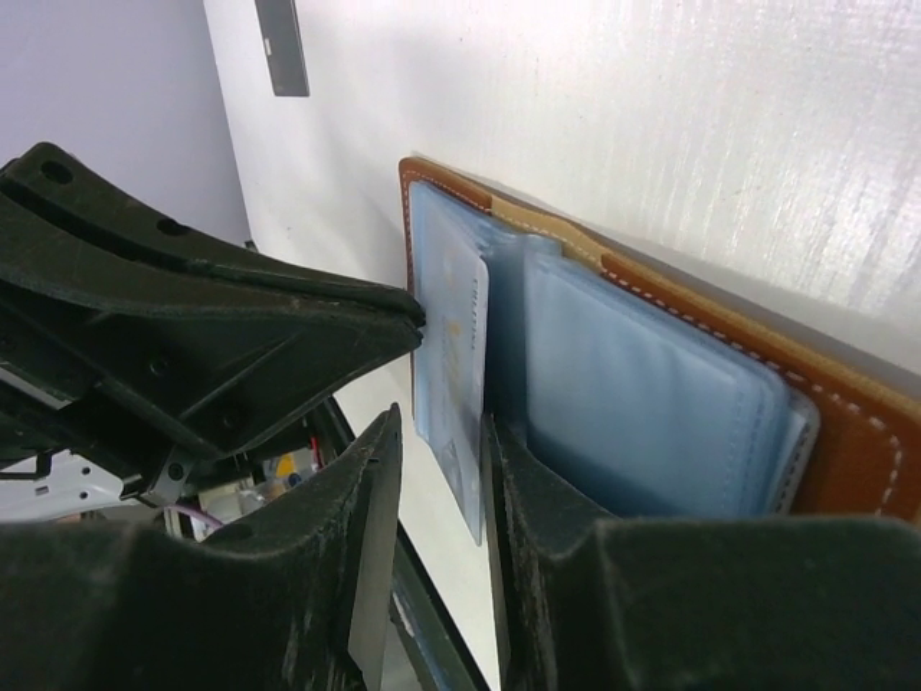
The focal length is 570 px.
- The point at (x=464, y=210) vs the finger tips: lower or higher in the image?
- Higher
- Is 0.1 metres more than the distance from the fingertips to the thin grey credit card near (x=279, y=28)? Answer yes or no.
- No
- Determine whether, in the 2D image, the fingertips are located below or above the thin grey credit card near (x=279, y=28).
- Below
